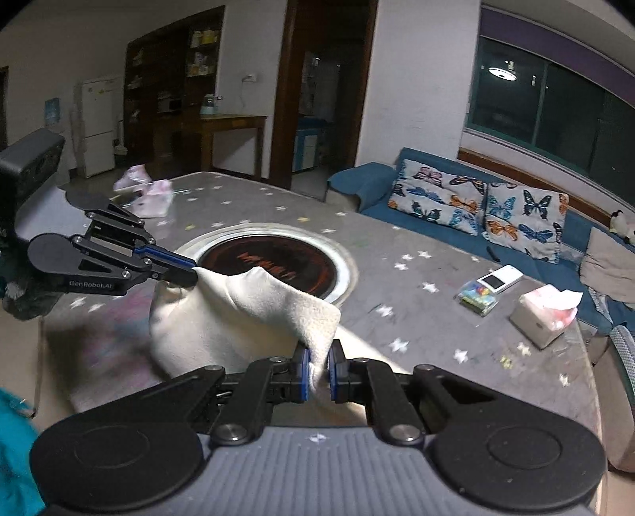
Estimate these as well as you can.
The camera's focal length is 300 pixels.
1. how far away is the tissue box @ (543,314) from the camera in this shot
About 14.2 inches
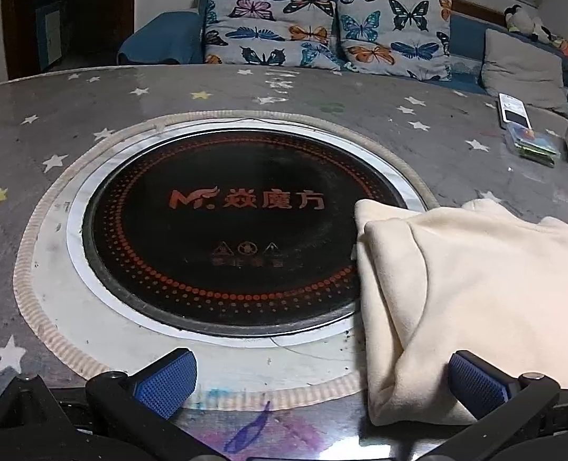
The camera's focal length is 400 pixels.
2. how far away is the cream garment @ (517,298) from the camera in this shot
About 7.2 inches
